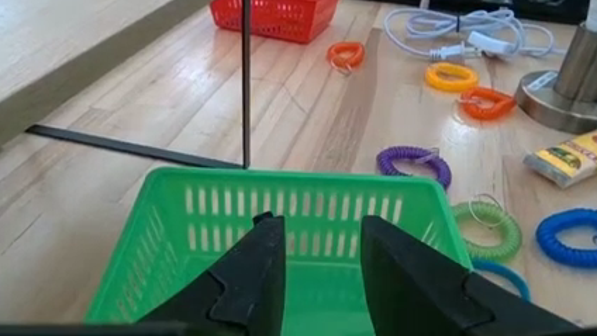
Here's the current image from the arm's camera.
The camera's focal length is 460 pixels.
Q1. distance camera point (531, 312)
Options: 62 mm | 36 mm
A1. 62 mm

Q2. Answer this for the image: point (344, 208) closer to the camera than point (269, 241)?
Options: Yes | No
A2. No

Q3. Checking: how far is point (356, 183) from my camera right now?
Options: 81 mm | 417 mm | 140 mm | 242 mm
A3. 242 mm

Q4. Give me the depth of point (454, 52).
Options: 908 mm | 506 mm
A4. 506 mm

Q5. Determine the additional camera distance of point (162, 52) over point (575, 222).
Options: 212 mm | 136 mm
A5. 212 mm

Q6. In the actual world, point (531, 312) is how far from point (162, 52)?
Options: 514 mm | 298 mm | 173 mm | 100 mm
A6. 514 mm

